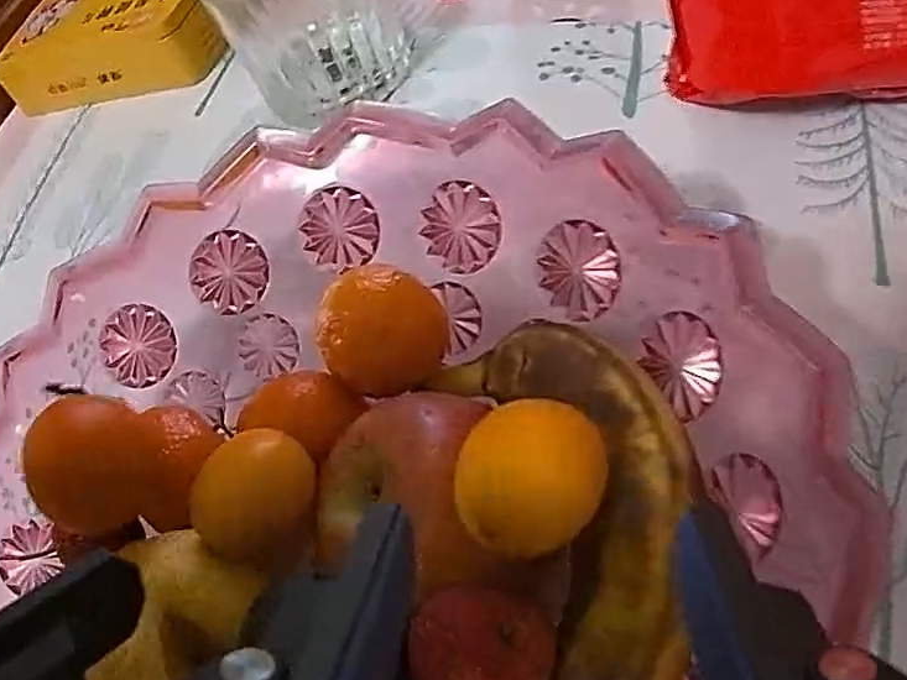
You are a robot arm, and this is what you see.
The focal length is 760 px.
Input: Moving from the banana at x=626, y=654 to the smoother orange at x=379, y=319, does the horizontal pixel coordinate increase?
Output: no
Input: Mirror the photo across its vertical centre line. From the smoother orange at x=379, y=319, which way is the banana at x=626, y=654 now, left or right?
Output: left
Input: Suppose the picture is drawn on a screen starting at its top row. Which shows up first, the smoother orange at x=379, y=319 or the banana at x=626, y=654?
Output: the smoother orange
